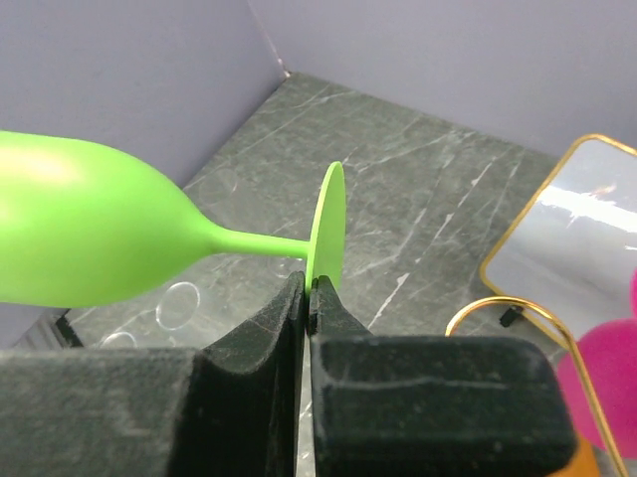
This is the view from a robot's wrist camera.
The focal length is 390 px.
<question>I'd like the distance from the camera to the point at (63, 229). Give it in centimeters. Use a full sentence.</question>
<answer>The image puts the point at (63, 229) at a depth of 14.7 cm.</answer>
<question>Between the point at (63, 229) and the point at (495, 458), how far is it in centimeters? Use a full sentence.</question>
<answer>As the crow flies, the point at (495, 458) to the point at (63, 229) is 16.4 cm.</answer>
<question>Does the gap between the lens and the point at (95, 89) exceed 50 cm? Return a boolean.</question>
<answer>True</answer>
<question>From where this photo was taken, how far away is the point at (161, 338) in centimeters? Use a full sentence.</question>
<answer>Measured from the camera, the point at (161, 338) is 65.1 cm away.</answer>
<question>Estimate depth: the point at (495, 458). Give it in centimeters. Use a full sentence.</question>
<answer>The point at (495, 458) has a depth from the camera of 2.9 cm.</answer>
